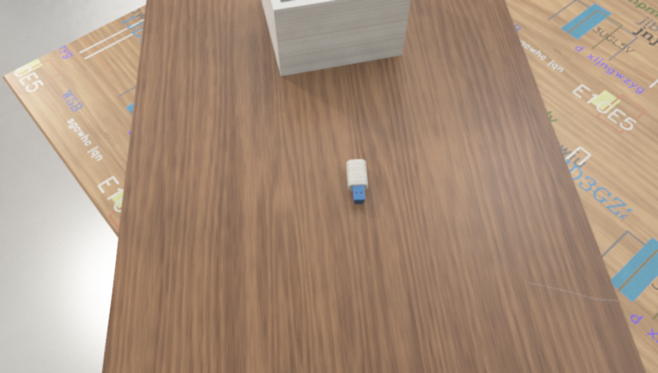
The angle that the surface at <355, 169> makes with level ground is 1 deg.
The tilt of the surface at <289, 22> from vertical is 0 deg.
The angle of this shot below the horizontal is 58 deg.
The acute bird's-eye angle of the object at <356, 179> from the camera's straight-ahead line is 2 deg.
